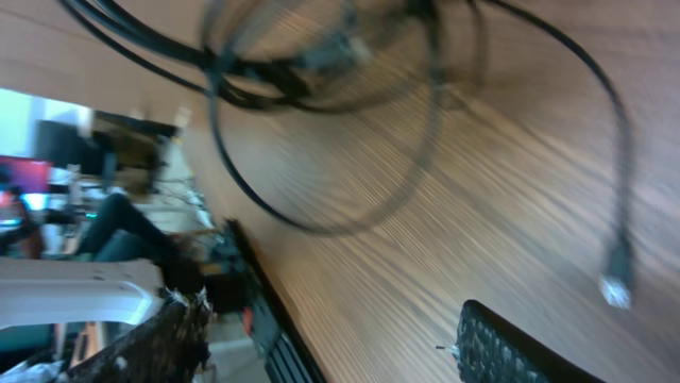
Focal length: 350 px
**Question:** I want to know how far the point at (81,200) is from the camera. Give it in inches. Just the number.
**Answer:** 97.3

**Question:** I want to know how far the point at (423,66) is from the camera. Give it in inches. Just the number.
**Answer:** 14.2

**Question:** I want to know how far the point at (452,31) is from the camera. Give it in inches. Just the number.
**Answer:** 13.4

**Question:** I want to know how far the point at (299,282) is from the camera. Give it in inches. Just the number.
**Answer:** 19.0

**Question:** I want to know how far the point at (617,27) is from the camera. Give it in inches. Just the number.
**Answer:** 9.6

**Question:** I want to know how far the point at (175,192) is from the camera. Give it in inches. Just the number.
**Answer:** 130.0

